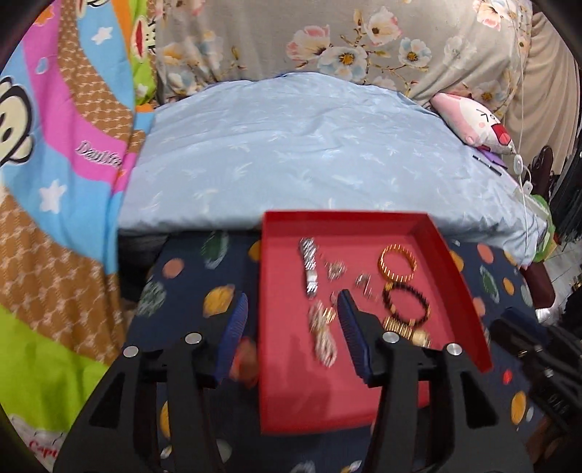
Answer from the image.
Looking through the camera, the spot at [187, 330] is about 21.6 centimetres away.
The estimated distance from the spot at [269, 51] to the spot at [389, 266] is 92.6 centimetres.
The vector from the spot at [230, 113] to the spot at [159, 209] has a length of 41.0 centimetres.
